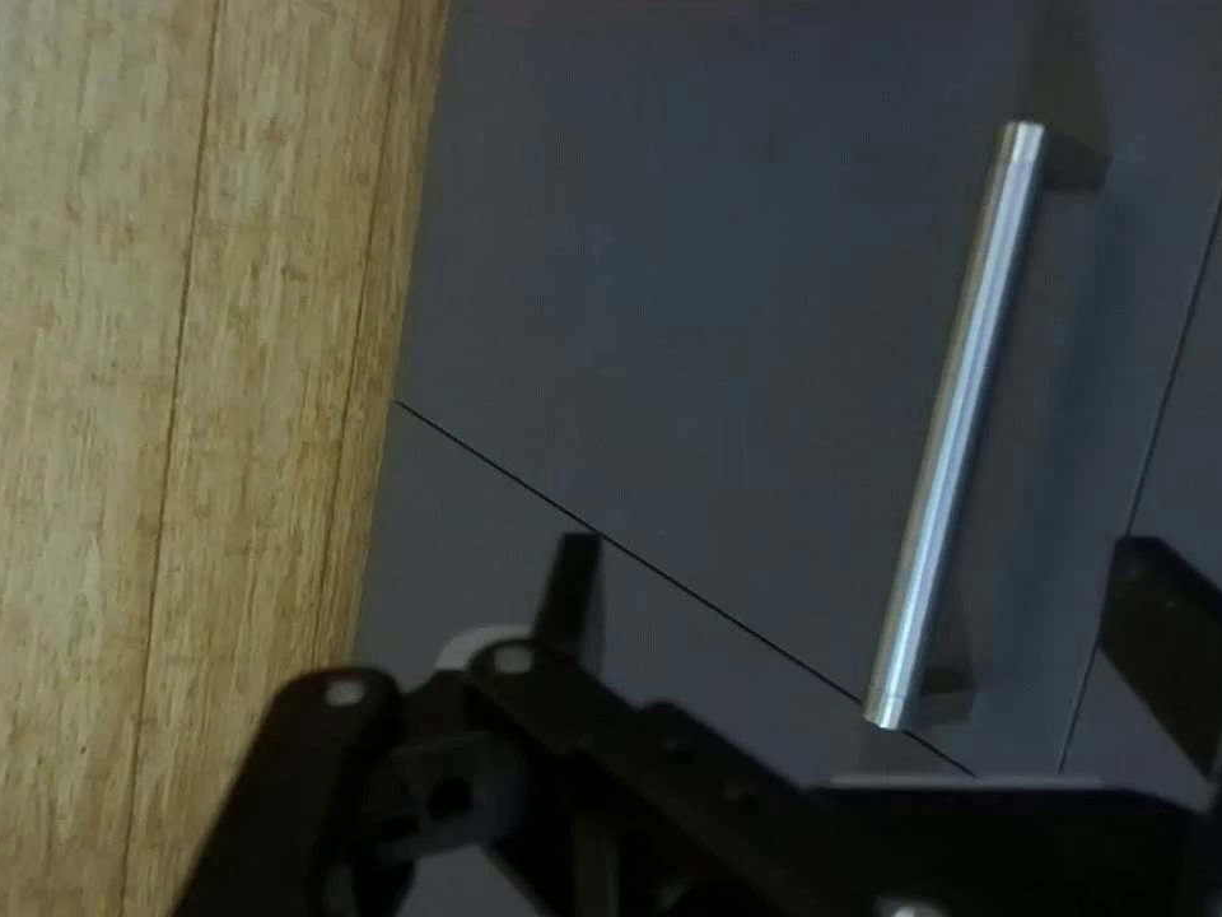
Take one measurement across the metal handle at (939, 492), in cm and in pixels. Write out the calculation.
Physical size ≈ 17.2 cm
Edges: (883, 728), (1028, 121)
Apparent size = √((1028 - 883)² + (728 - 121)²) = 624 px
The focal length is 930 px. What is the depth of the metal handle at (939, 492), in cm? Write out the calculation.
Depth = focal length · physical size / apparent size = 930 · 17.2 / 624 = 25.6 cm
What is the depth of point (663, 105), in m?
0.451
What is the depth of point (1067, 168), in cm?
27.2
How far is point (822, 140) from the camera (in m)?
0.356
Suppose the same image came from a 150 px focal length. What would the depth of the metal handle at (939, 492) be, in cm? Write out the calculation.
Depth = focal length · physical size / apparent size = 150 · 17.2 / 624 = 4.1 cm
